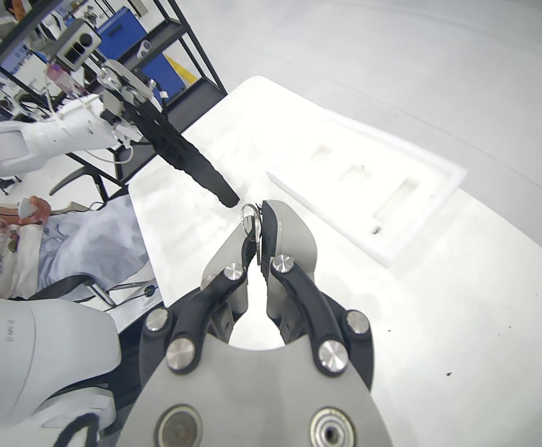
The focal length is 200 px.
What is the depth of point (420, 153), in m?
0.344
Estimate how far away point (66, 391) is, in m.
0.338
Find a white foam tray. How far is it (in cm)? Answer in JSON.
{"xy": [367, 182], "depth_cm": 36.9}
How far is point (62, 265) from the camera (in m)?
0.645
